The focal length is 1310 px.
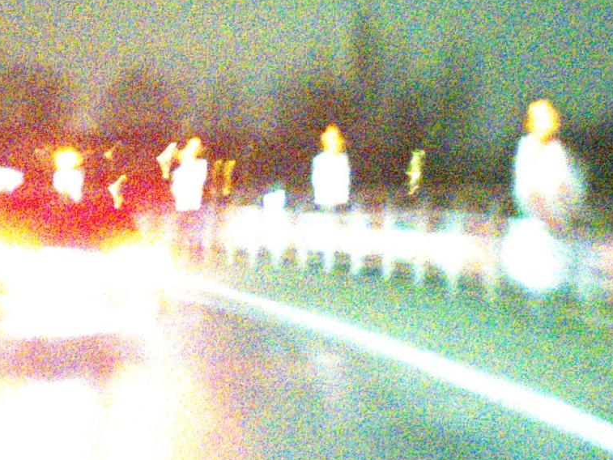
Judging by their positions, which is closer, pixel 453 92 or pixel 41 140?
pixel 453 92

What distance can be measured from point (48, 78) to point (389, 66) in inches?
660

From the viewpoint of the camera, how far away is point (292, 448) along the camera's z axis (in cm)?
831

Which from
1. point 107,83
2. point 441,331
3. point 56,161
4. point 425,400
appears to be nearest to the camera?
point 425,400

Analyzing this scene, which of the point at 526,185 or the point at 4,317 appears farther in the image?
the point at 526,185

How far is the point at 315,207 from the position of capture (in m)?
25.4

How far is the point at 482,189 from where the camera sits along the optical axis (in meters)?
18.0

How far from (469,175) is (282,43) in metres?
8.03

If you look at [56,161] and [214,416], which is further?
[56,161]

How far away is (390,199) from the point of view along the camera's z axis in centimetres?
2539

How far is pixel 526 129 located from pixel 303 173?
26.8ft

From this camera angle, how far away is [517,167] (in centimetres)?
1794

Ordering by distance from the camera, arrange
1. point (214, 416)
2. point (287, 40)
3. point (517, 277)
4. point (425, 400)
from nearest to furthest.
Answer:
point (214, 416) < point (425, 400) < point (517, 277) < point (287, 40)

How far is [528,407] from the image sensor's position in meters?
9.81

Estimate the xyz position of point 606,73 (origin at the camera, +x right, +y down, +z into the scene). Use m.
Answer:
(4.05, -2.02, 17.73)

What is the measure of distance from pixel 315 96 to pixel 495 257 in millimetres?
7863

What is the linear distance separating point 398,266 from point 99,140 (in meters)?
19.4

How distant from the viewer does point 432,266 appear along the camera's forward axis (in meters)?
20.3

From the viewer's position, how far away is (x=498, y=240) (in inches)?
726

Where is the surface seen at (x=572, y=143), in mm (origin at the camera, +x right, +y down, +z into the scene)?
(3615, -1123, 17820)

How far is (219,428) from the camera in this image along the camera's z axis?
29.5 ft

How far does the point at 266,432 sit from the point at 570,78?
33.6ft

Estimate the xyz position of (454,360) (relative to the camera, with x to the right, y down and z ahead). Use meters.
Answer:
(1.39, 1.17, 12.35)
